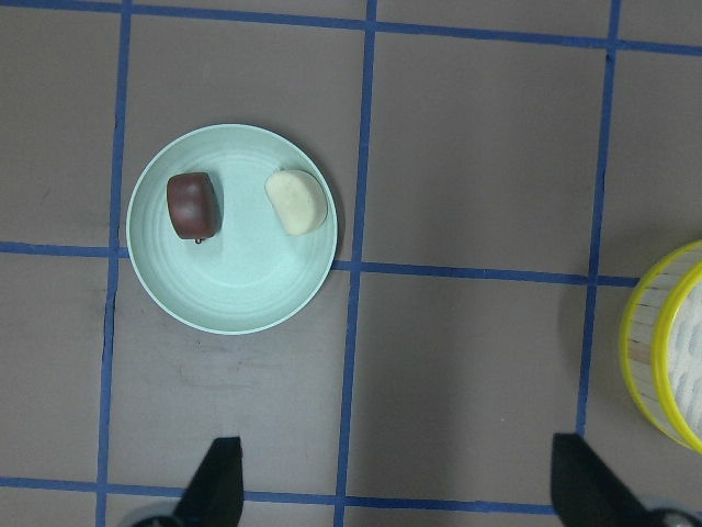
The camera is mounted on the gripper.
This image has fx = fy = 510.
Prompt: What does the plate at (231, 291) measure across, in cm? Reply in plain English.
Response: Around 20.1 centimetres across.

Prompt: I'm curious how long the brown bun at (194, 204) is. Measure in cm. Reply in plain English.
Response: 6.7 centimetres end to end.

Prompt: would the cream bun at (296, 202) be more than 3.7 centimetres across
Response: yep

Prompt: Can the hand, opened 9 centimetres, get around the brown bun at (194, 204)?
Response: yep

